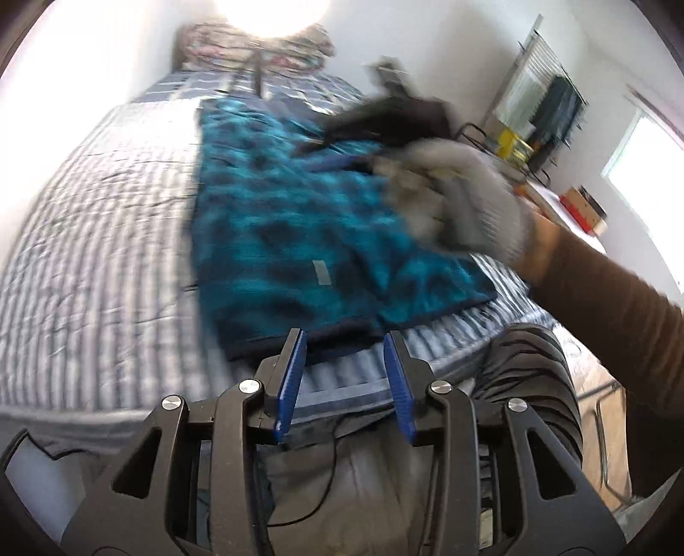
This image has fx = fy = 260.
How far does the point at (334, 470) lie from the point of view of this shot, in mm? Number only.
312
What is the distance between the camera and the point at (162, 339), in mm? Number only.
180
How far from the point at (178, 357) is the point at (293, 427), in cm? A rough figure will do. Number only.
11
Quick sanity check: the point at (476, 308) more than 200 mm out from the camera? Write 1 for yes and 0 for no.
1
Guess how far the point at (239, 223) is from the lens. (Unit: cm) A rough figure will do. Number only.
25
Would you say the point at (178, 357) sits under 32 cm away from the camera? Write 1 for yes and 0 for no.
1
